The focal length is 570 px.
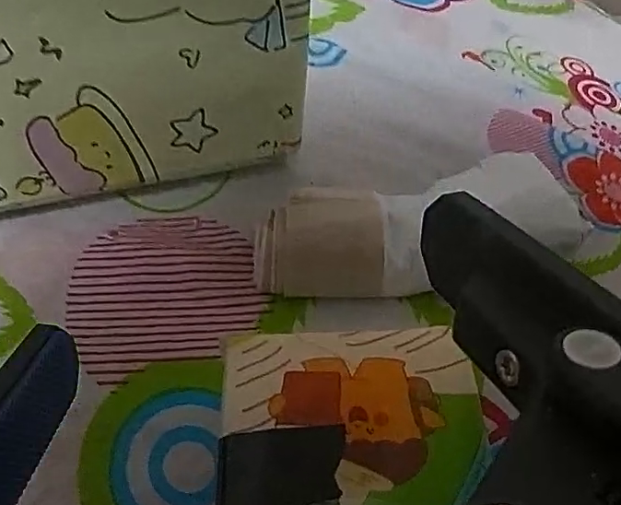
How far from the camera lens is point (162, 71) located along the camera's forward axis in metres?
0.14

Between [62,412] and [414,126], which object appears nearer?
[62,412]

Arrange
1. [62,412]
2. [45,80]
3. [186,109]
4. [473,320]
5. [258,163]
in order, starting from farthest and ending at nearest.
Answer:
[258,163], [186,109], [45,80], [62,412], [473,320]

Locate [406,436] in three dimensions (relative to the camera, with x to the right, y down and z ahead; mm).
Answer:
(18, 35, 104)

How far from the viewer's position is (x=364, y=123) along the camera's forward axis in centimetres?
20.5

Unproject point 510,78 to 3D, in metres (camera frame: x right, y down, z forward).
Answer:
(0.090, -0.075, 0.234)

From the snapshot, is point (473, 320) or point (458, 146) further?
point (458, 146)

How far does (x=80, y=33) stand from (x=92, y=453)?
102 mm

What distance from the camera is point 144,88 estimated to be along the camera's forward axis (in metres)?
0.14

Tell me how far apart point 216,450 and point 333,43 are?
18.4 centimetres

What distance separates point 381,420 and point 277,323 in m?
0.05

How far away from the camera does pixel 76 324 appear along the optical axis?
144 millimetres

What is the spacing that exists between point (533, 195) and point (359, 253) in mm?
54

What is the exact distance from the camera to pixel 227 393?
11.0 centimetres

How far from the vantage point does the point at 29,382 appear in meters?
0.09

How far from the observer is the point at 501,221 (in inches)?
3.41

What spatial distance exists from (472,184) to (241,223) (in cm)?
7.0

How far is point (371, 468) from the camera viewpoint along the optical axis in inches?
3.93

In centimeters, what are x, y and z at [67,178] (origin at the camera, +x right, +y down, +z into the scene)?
(-7.3, -2.0, 15.8)

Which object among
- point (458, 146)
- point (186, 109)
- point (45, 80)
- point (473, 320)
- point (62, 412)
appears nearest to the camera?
point (473, 320)

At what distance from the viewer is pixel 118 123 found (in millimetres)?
149

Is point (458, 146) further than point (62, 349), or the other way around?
point (458, 146)
